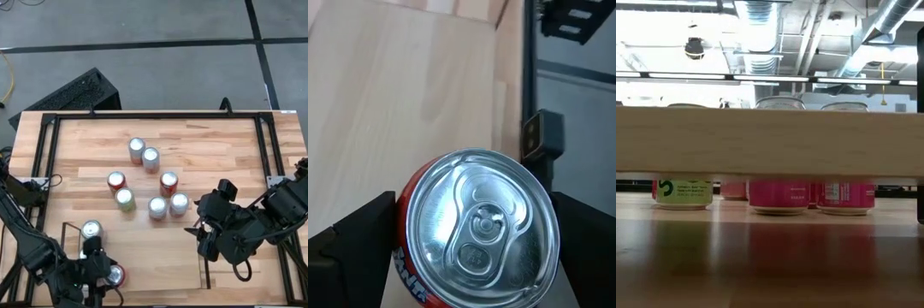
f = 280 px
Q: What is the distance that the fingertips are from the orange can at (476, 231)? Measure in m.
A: 0.015 metres
